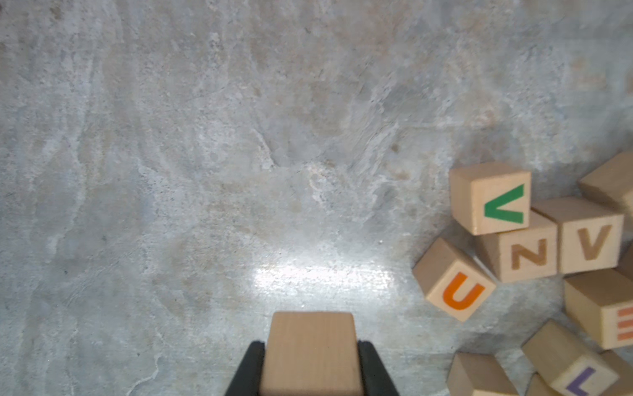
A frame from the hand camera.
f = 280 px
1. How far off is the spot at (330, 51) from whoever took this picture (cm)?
16
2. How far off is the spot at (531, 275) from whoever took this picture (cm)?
16
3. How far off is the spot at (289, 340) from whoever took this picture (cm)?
9
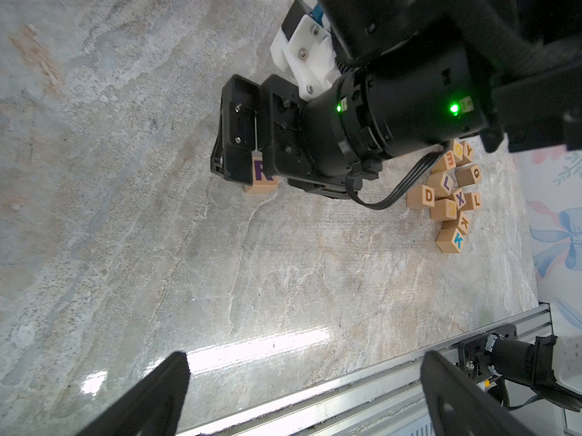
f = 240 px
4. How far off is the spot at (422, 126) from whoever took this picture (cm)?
12
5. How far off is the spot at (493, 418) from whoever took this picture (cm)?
6
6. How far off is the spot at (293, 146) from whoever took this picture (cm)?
17
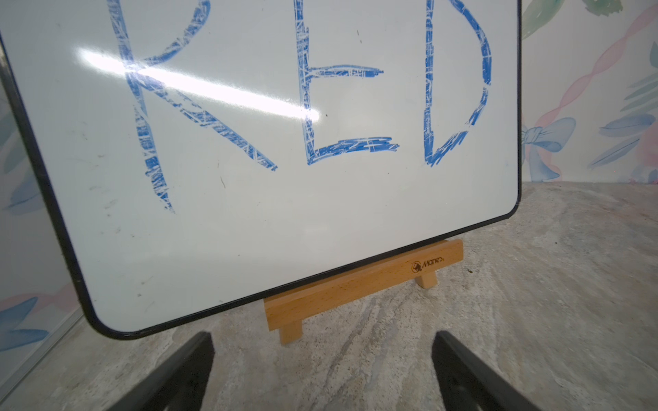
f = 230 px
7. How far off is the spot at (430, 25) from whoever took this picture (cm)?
20
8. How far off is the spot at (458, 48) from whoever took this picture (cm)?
22
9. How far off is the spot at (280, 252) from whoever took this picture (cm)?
18
